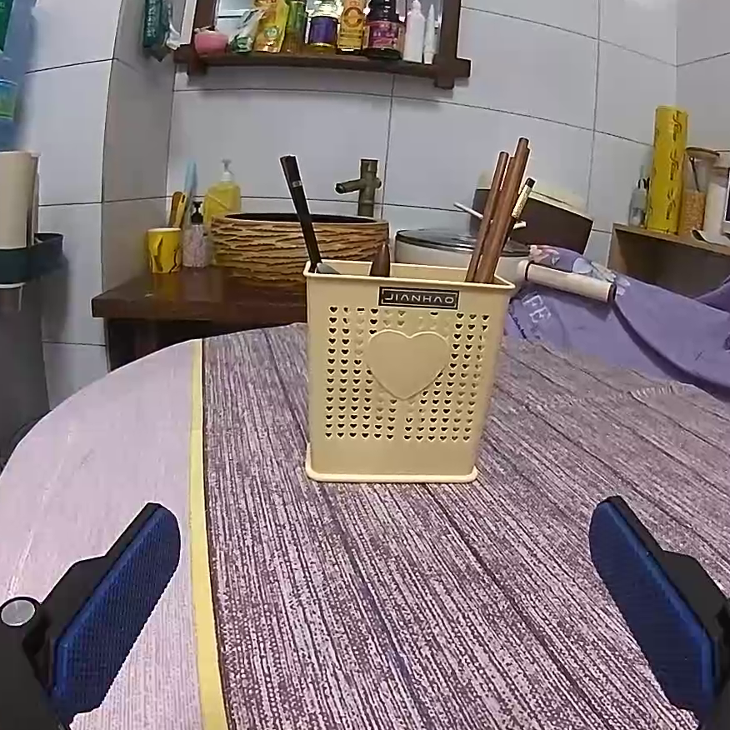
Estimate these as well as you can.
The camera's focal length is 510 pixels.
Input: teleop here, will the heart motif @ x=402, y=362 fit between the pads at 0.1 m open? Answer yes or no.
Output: Yes
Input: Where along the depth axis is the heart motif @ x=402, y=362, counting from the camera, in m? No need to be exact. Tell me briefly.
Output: Approximately 0.35 m.
